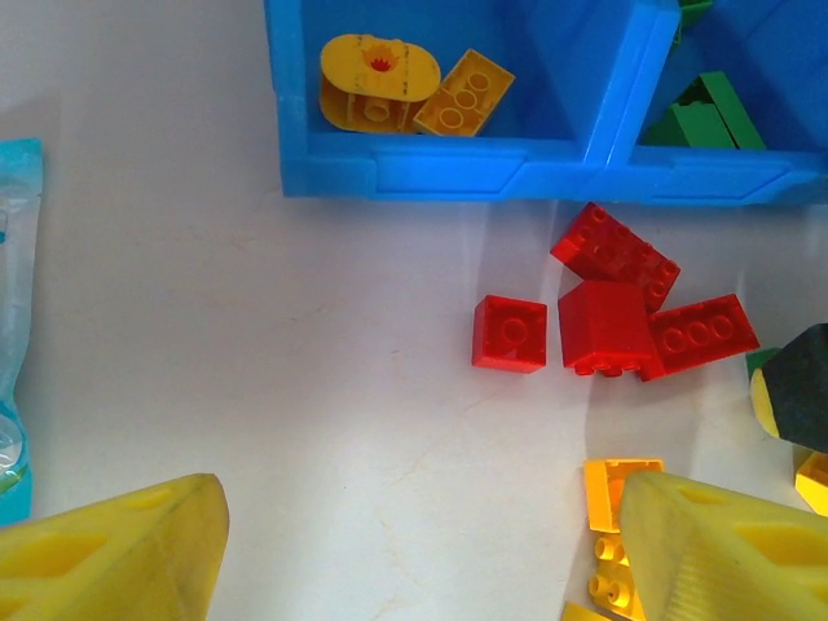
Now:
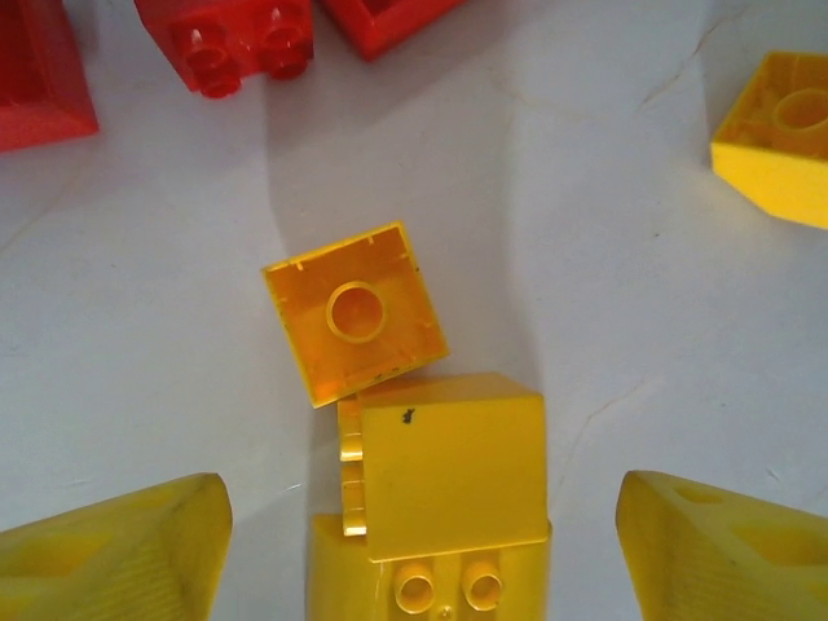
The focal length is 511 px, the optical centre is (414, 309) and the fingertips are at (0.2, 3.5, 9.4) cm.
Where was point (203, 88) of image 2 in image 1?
[580, 372]
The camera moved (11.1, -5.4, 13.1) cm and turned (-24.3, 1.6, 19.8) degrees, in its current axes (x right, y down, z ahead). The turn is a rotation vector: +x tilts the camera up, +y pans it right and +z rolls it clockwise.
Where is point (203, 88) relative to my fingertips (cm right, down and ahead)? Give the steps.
In image 1: (580, 372)
Lens distortion: small
Corrected for the turn = (580, 372) rotated by (24.3, -1.6, -19.8) degrees = (548, 92)
Disparity in x = 548 - 203 = 345 px
Pixels from centre = 548 - 414 = 134 px
Depth = (focal length × move right - pixels from centre × move ahead) / disparity = (511 × 11.1 - 134 × 13.1) / 345 = (5672.1 - 1755.4) / 345 = 3916.7 / 345 = 11.4 cm
Right of the camera = (x - centre x) × depth / focal length = (203 - 414) × 11.4 / 511 = -4.7 cm
Down from the camera = (y - centre y) × depth / focal length = (88 - 309) × 11.4 / 511 = -4.9 cm
Offset = (right, down, depth) - fingertips = (-4.7, -4.9, 11.4) - (0.2, 3.5, 9.4) = (-4.9, -8.4, 2.0) cm
Between the fingers? no
